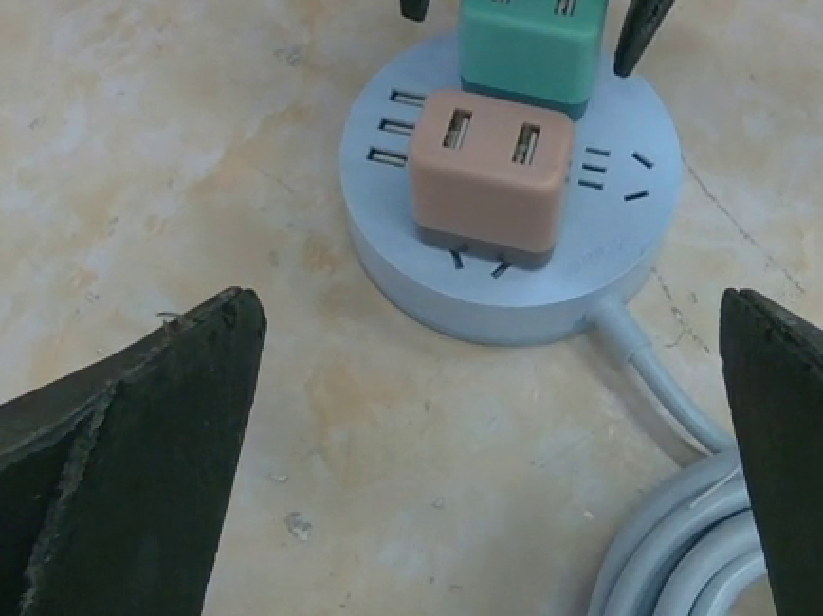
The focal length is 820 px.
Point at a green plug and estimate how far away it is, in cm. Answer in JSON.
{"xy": [531, 18], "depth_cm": 22.6}
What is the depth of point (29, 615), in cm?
7.4
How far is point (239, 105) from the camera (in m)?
0.304
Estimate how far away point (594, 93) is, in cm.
27.2
